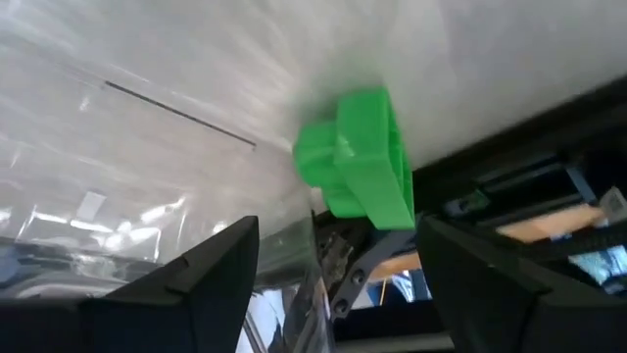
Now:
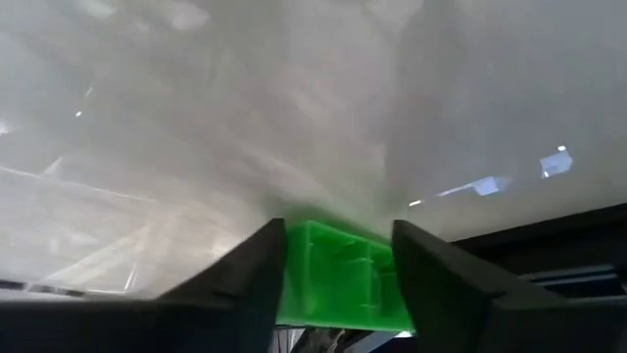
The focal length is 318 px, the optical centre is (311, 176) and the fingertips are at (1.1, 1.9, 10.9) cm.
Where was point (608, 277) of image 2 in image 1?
[557, 167]
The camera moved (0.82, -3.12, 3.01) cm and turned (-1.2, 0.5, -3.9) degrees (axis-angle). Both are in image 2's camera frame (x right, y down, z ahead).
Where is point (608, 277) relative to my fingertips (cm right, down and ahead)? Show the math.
In image 1: (557, 167)
Lens distortion: small
With the camera's turn undone = (557, 167) rotated by (1.2, -0.5, 3.9) degrees = (553, 177)
Shift in y = 177 − 277 = -100 px
Pixels from centre = 177 − 176 = 1 px
Depth = (focal length × move down − pixels from centre × move ahead) ÷ shift = (318 × (-3.12) − 1 × 3.01) ÷ (-100) = (-992.16 − 3.01) ÷ (-100) = -995.17 ÷ (-100) = 10.0 cm
Right of the camera = (x − centre x) × depth ÷ focal length = (608 − 311) × 10.0 ÷ 318 = 9.3 cm
Down from the camera = (y − centre y) × depth ÷ focal length = (277 − 176) × 10.0 ÷ 318 = 3.2 cm
Offset = (right, down, depth) − fingertips = (9.3, 3.2, 10.0) − (1.1, 1.9, 10.9) = (8.2, 1.3, -0.9) cm
Is that point where the fingertips would close? no
